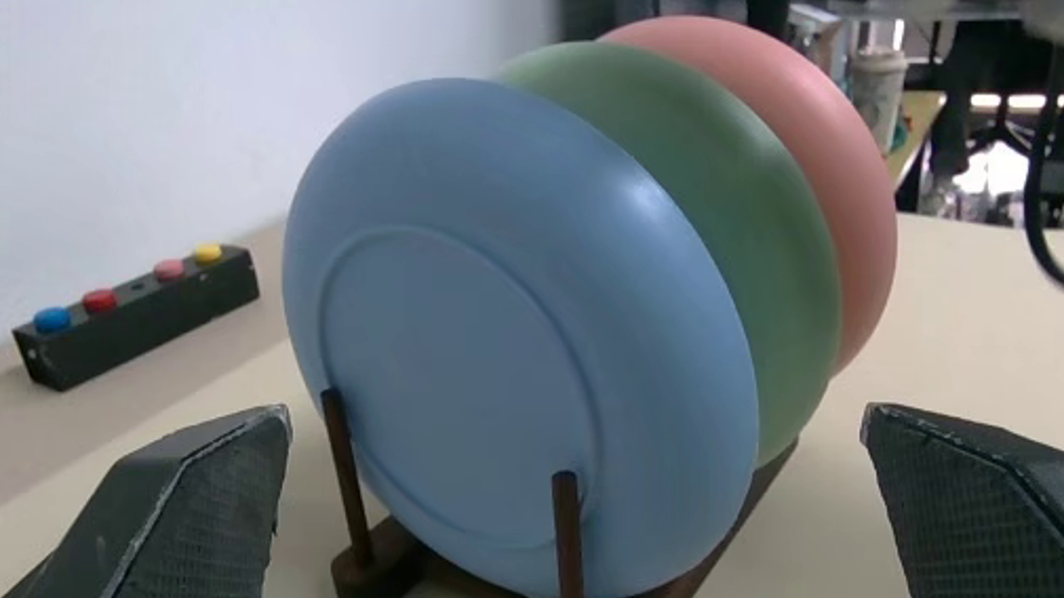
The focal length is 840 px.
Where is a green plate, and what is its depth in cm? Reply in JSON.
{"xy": [730, 213], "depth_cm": 25.5}
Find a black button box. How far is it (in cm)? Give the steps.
Location: (138, 316)
Endpoints: (23, 364), (253, 262)
Size in the image = √((253 − 23)² + (364 − 262)²) = 252 px
Physical size ≈ 17.4 cm
Depth = focal length × physical size ÷ size in the image = 840 × 17.4 ÷ 252 = 58.0 cm
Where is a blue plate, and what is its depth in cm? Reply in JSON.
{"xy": [523, 346], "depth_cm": 23.6}
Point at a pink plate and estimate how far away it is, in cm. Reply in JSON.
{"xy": [816, 127], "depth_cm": 30.3}
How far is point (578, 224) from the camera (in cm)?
21.6
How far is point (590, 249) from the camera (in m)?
0.216
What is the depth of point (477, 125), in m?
0.227
